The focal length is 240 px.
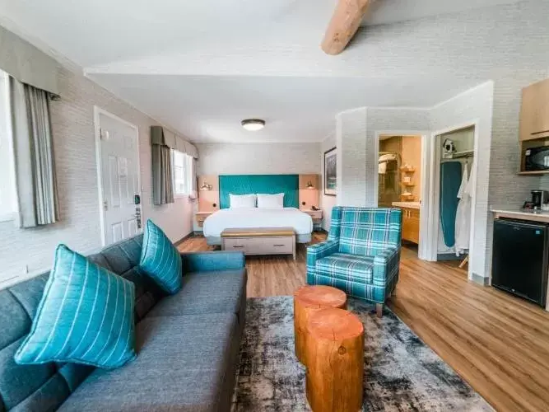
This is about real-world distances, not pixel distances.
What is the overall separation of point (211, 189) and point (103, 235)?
3.54m

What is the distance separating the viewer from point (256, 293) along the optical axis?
2.64 meters

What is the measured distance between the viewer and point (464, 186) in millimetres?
3500

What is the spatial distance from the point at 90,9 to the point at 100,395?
8.24ft

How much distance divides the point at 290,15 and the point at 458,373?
314 cm

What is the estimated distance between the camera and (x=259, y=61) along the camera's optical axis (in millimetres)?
2519

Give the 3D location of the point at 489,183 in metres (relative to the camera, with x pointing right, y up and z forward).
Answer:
(2.50, 0.26, 2.74)

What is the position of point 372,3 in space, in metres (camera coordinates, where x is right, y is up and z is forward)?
(0.93, 1.91, 2.25)

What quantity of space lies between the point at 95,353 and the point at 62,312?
20cm

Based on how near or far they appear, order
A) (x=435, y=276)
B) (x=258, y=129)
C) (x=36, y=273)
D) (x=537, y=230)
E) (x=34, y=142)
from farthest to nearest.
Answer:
(x=258, y=129)
(x=435, y=276)
(x=537, y=230)
(x=34, y=142)
(x=36, y=273)

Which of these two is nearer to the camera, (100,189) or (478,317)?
(478,317)

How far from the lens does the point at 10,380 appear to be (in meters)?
0.76

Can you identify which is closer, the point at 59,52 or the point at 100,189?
the point at 59,52

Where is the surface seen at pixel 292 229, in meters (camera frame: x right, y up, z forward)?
(0.31, -0.40, 4.03)

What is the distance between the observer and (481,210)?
282cm

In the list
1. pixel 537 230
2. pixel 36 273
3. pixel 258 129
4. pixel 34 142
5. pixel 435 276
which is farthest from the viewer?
pixel 258 129

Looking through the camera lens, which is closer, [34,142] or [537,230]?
[34,142]

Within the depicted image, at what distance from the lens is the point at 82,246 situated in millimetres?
2439

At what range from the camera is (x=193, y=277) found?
6.54ft

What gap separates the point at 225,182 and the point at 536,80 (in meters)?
5.55

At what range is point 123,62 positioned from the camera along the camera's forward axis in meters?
2.44

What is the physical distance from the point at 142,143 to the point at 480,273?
4879mm

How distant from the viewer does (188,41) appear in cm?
239
